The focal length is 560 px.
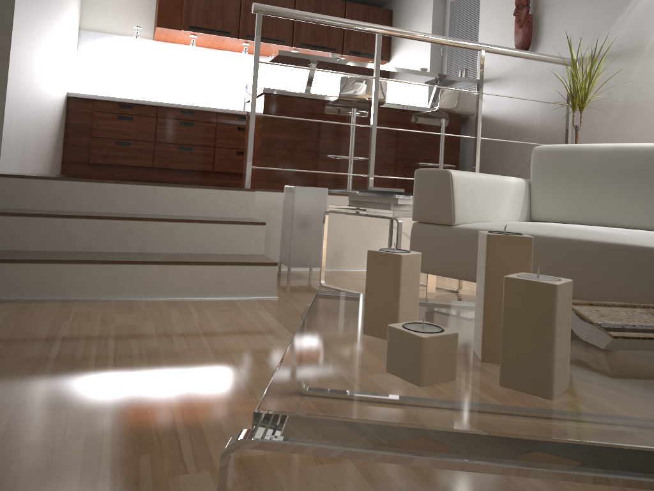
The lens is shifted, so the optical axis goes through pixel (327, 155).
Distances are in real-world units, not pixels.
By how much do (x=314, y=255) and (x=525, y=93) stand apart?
8.07 feet

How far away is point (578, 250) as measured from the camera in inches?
66.6

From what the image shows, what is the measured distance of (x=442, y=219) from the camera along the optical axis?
80.2 inches

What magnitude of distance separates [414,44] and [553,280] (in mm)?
5755

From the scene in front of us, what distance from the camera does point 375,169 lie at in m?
4.79

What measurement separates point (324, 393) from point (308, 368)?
0.09 metres

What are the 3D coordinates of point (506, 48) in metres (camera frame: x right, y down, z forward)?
(1.20, -0.72, 3.75)

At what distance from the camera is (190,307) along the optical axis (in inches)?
83.1

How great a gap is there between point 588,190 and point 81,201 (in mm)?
2221

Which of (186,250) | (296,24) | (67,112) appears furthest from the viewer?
(296,24)

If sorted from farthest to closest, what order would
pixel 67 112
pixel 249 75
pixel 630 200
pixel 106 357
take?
pixel 249 75
pixel 67 112
pixel 630 200
pixel 106 357

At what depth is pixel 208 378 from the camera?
4.48ft

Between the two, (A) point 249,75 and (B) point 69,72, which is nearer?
(B) point 69,72

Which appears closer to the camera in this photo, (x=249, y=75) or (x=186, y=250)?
(x=186, y=250)

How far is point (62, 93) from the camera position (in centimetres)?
512

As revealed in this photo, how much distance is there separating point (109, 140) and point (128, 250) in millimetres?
3534

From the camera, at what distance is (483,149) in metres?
4.88

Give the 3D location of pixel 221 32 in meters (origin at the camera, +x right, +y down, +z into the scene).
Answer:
(-1.14, -1.34, 6.08)

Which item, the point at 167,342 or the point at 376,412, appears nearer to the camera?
the point at 376,412

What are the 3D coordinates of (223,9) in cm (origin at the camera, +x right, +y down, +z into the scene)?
(-113, -158, 608)

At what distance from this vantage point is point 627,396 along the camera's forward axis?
27.2 inches

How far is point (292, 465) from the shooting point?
971 mm

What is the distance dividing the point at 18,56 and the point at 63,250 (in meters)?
1.20
